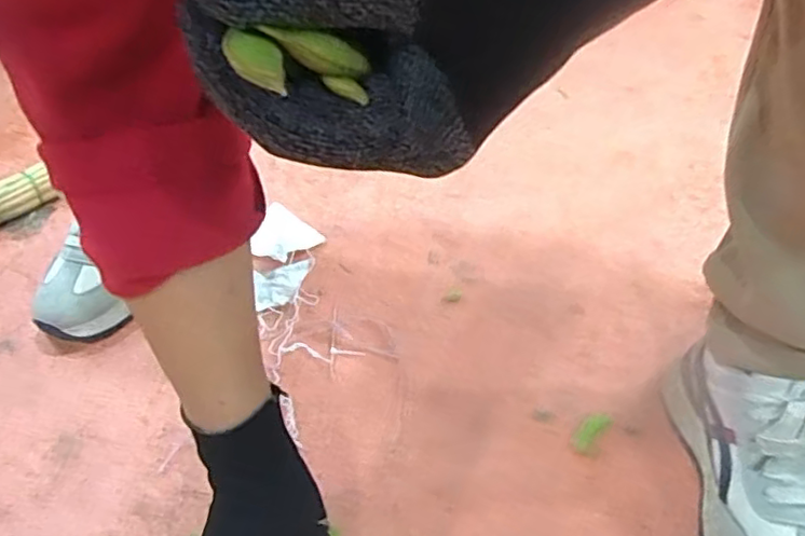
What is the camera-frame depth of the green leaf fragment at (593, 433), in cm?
54.1
